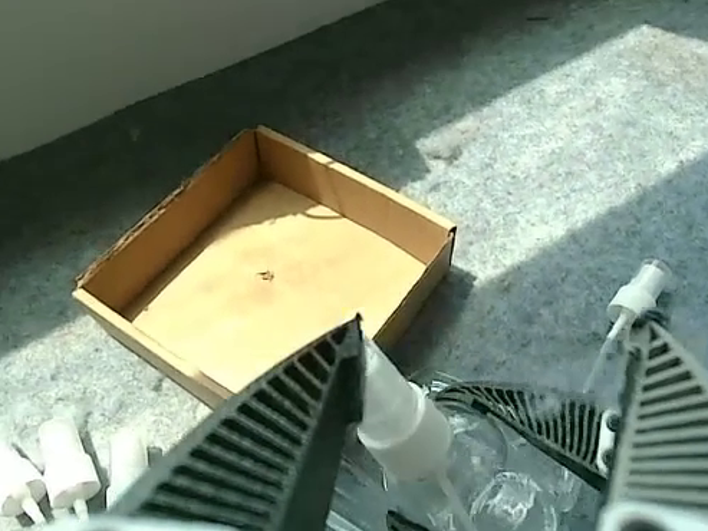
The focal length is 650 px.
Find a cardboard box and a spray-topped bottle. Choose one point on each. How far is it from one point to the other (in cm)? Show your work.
Cardboard box: pixel (277, 244), depth ≈ 41.8 cm
Spray-topped bottle: pixel (440, 457), depth ≈ 19.1 cm
Gap in the image plane ≈ 10.5 cm
Depth gap = 41.8 - 19.1 = 22.7 cm
Total distance = √(gap in the image plane² + depth gap²) = √(10.5² + 22.7²) = 25.0 cm
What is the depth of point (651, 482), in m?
0.085
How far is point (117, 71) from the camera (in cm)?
47.2
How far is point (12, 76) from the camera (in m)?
0.431
